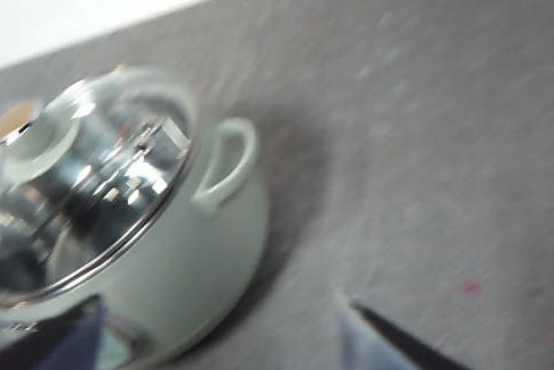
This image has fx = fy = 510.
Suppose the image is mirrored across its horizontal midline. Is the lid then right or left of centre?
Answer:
Left.
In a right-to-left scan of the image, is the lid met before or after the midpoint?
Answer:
After.
